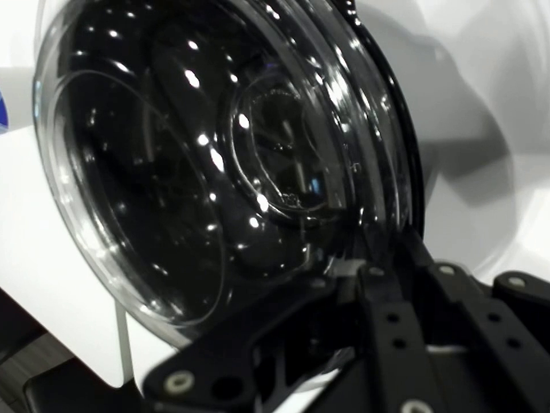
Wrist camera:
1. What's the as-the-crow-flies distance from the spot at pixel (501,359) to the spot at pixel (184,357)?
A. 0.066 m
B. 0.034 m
A.
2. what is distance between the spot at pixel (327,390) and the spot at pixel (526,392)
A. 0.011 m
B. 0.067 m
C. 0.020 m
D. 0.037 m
D.
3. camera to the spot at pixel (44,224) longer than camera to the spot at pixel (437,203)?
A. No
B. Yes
B.
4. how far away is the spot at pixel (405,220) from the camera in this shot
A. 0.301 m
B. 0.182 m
B.
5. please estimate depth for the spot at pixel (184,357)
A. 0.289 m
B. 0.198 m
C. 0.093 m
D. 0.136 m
C.
